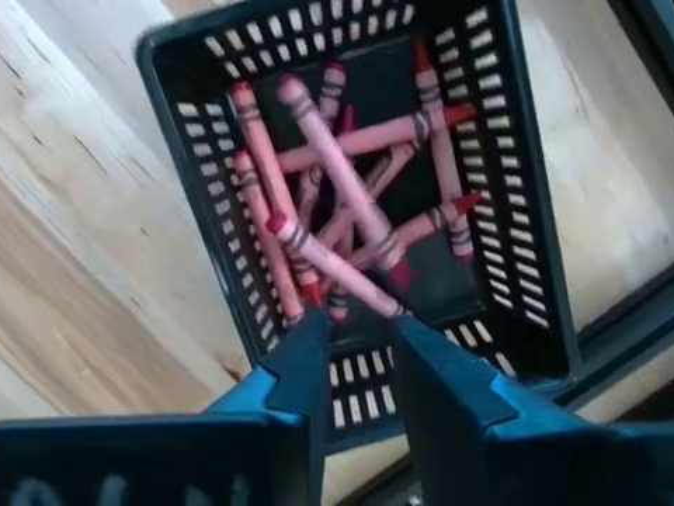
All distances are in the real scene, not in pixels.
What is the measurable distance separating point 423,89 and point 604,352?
0.469ft

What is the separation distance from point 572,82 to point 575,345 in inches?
4.33

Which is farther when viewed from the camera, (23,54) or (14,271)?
(14,271)

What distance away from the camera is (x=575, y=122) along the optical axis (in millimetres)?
198

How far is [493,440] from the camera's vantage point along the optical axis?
0.058 meters

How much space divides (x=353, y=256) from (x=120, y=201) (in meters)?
0.104

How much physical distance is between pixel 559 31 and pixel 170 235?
0.186m

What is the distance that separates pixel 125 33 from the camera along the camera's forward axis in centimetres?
18.0

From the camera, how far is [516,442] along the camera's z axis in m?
0.054

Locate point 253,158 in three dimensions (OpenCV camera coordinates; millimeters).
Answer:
(-32, -36, 174)

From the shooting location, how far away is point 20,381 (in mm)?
213

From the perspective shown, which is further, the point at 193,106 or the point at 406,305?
the point at 406,305

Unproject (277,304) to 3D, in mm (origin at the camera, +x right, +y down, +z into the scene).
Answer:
(-23, 20, 178)

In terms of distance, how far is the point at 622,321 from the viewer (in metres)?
0.211

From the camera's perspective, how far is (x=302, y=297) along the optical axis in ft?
0.620

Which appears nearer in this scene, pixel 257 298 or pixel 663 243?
pixel 257 298

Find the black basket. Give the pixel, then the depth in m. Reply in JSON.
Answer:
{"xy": [531, 211], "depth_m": 0.157}

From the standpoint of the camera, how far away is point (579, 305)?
0.218 metres
